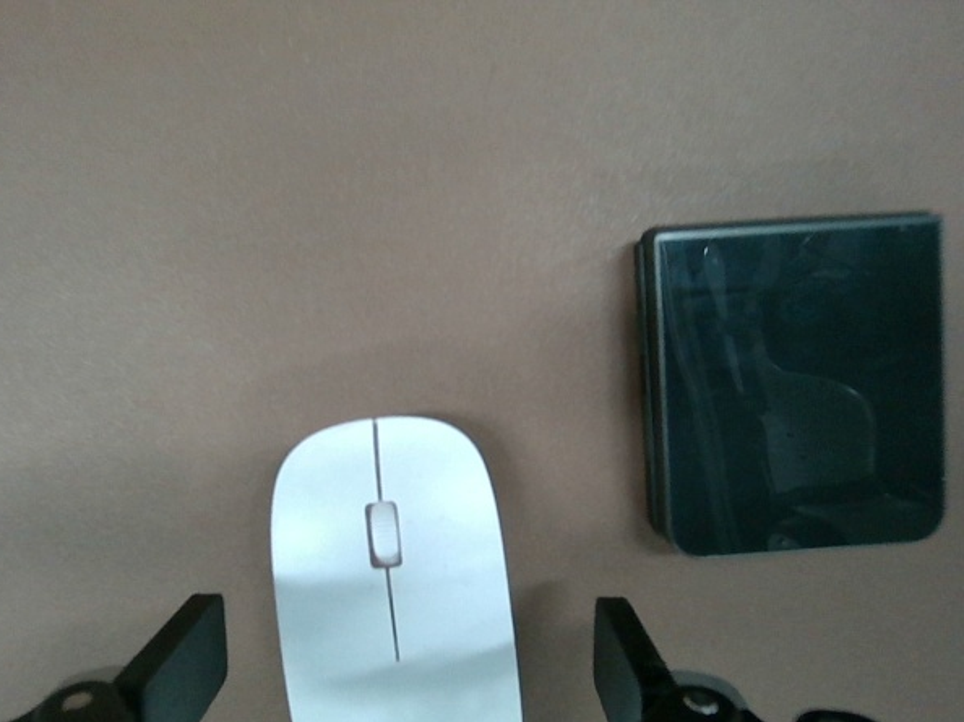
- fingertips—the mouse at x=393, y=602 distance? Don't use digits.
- two centimetres
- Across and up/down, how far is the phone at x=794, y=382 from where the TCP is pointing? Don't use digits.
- right: ten centimetres, up: seven centimetres
